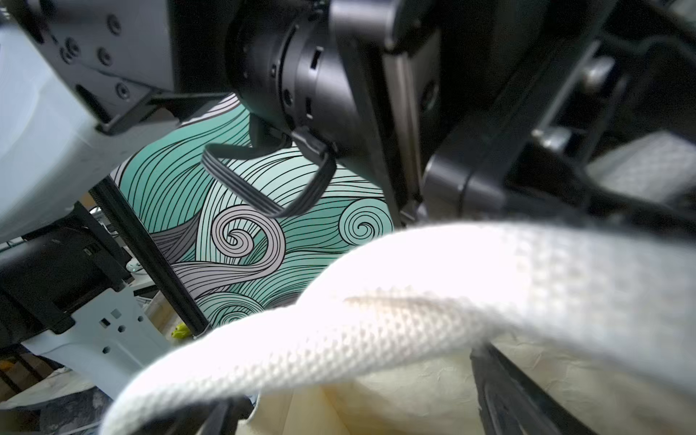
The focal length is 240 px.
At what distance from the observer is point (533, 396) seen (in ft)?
0.20

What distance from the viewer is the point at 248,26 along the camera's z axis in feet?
0.34

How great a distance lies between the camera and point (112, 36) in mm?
93

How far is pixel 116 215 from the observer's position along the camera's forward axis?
0.52 metres

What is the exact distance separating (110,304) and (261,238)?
1.090ft

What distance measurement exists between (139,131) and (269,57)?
9.7cm

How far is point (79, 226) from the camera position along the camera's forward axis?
0.748ft

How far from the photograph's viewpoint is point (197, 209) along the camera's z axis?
0.54 metres

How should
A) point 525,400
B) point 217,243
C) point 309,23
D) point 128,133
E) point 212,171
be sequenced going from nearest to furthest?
1. point 525,400
2. point 309,23
3. point 212,171
4. point 128,133
5. point 217,243

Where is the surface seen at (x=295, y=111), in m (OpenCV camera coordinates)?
(-0.024, -0.037, 0.093)

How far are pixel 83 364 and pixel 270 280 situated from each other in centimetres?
39.8

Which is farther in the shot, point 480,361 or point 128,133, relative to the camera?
point 128,133

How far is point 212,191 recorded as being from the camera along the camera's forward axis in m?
0.52

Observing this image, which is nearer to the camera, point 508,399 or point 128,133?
point 508,399

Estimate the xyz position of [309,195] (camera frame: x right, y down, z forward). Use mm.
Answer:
(-18, -7, 94)

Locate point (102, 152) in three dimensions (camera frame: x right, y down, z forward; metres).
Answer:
(-0.143, -0.032, 0.137)

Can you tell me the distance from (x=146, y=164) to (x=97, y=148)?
472 millimetres

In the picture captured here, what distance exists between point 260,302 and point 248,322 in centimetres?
64.4

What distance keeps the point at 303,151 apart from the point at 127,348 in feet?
0.93

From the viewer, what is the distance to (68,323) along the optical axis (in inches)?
8.08

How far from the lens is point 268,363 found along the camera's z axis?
5.3cm

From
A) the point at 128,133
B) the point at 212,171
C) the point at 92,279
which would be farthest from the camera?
the point at 92,279

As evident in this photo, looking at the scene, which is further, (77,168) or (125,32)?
(77,168)
